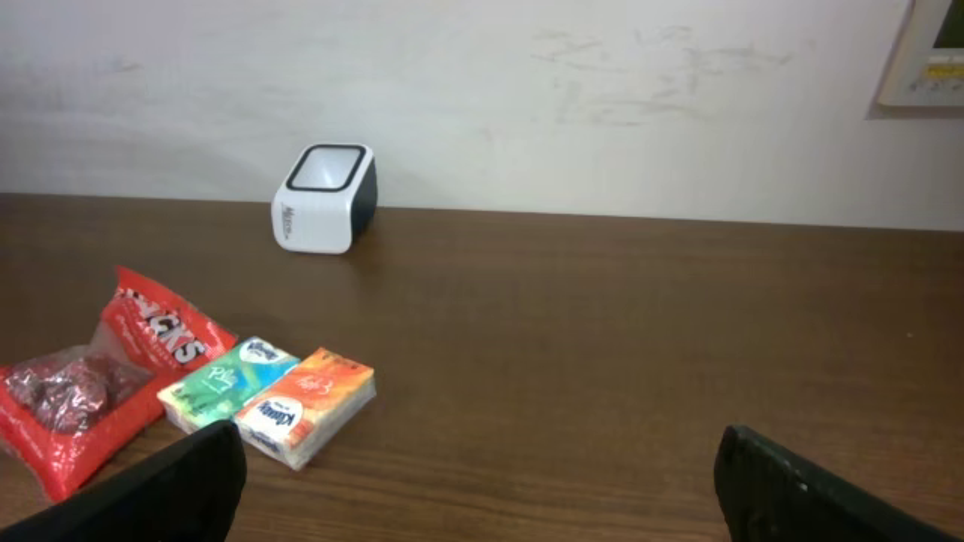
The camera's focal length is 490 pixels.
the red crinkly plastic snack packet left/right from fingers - Left 9in
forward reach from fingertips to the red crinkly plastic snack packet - 6in
